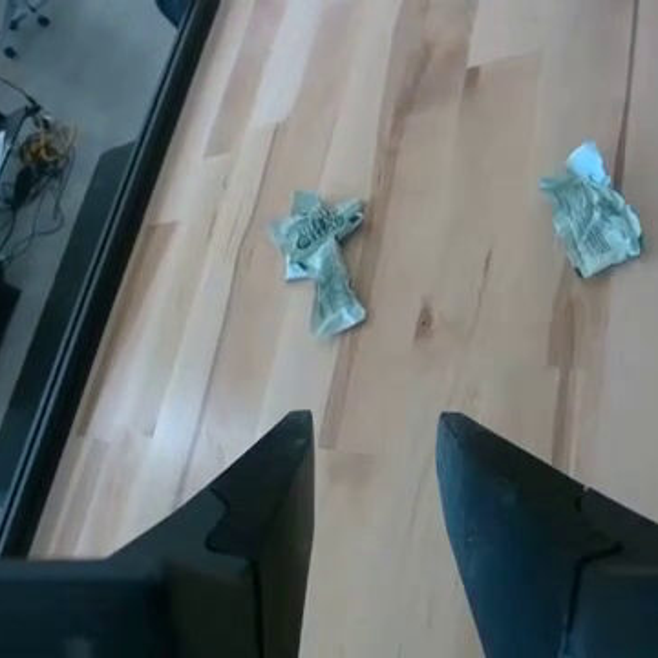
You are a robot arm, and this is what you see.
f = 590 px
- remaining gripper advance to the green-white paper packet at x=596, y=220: 156 millimetres.
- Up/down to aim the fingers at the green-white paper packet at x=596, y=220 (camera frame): Up.
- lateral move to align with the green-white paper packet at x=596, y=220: Right: 105 millimetres.
